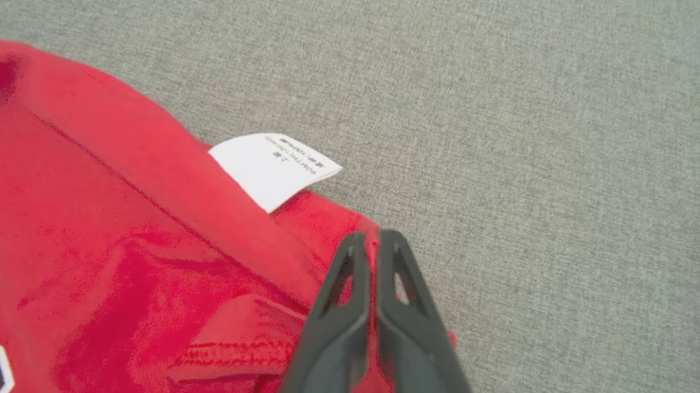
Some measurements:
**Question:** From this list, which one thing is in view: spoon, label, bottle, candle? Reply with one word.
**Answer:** Label

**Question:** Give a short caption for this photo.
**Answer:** Gripper over red fabric

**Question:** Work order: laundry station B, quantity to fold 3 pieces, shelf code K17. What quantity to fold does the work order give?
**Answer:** 3 pieces

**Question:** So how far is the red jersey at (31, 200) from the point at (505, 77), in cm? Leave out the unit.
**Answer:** 20.6

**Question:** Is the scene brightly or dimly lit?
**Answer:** The scene is brightly and fairly evenly lit.

